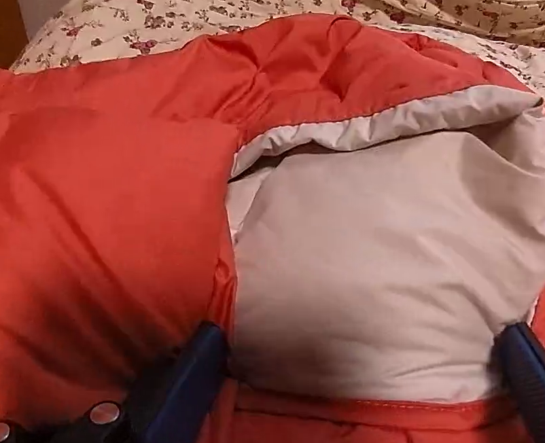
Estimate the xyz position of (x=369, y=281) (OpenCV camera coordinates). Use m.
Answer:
(0.023, 0.015, 0.097)

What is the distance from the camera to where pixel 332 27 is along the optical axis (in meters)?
0.146

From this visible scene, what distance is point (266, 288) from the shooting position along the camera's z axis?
0.105 meters

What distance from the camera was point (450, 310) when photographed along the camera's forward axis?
94mm

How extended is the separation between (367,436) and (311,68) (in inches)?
4.66

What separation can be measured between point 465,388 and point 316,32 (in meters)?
0.130

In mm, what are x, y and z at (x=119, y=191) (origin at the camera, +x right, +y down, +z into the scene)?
(-39, -7, 101)

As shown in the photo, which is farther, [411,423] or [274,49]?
[274,49]

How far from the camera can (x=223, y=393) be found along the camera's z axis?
0.330 ft

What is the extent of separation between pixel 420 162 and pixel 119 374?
99mm

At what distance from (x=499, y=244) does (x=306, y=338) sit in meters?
0.055

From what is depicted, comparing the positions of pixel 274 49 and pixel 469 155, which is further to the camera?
pixel 274 49

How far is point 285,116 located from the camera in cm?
12.9

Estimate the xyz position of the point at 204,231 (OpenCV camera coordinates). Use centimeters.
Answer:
(-1.8, 0.2, 10.7)

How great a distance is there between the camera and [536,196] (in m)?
0.095

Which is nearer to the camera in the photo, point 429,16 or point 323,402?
point 323,402

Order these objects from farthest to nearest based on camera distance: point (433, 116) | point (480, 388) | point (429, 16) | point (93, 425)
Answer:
point (429, 16) > point (433, 116) > point (480, 388) > point (93, 425)

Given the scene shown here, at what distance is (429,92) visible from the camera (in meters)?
0.116

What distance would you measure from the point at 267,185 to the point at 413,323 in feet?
0.184

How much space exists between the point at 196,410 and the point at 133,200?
0.052 metres

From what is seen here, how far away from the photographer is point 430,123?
11.2 centimetres

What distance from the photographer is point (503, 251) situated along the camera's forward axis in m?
0.096

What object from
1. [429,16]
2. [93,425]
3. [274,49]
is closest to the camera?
[93,425]
